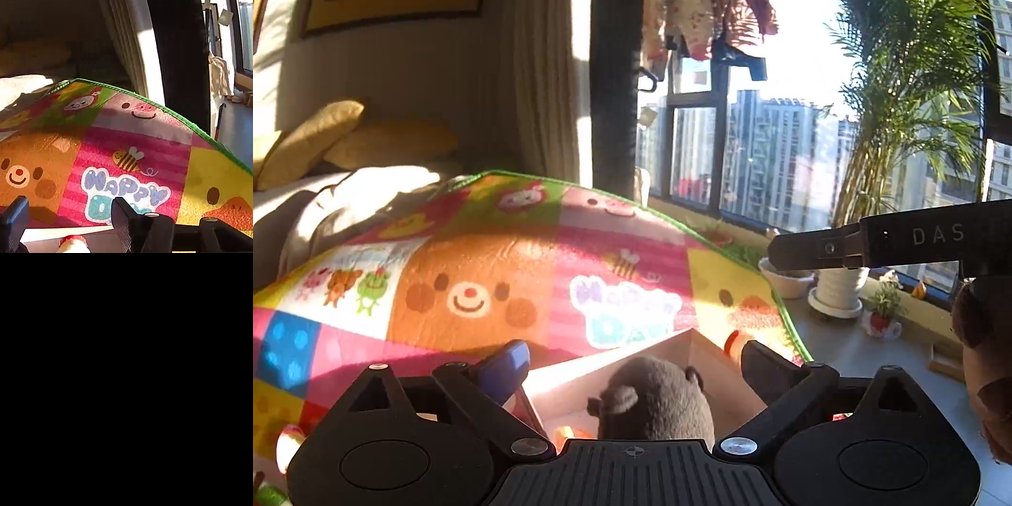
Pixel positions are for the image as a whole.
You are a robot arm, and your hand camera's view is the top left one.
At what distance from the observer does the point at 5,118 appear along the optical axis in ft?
2.427

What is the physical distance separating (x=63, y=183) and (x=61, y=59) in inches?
26.90

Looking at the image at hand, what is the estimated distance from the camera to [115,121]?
0.511 m

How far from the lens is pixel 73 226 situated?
413 millimetres

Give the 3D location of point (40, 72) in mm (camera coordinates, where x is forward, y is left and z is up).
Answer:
(989, 330, 215)

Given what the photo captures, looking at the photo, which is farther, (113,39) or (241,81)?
(241,81)

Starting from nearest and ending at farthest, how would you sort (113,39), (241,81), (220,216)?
(220,216)
(113,39)
(241,81)

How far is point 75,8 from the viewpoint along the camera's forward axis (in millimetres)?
1133

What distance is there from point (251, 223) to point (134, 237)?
35.2 centimetres

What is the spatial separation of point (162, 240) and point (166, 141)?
40.3 centimetres

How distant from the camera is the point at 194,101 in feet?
3.327

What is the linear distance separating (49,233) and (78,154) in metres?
0.164

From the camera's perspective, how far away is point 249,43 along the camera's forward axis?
314.0 centimetres

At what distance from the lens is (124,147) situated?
1.553 feet

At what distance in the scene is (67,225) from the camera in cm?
41.5

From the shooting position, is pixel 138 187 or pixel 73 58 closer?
pixel 138 187

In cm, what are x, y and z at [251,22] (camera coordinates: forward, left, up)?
(296.0, -166.0, 130.3)

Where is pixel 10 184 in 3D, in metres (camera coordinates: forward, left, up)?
(0.454, 0.214, -0.108)

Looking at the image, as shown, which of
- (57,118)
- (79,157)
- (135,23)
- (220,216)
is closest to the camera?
(220,216)

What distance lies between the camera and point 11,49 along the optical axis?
40.45 inches

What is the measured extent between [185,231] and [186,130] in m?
0.410

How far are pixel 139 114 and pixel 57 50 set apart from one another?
640mm

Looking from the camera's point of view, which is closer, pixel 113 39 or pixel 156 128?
pixel 156 128
